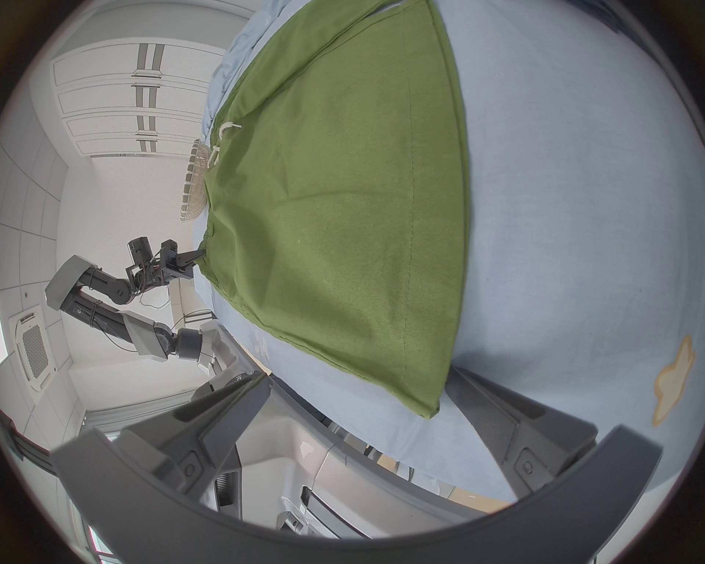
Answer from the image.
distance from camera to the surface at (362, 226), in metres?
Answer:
I'd estimate 0.093 metres.
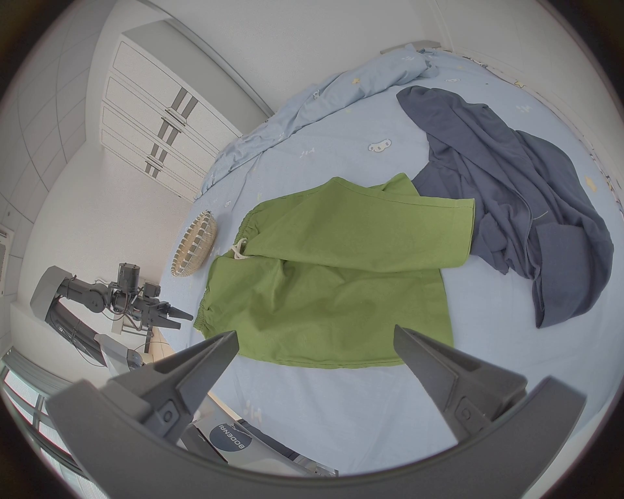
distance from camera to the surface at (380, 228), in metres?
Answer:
I'd estimate 0.222 metres.
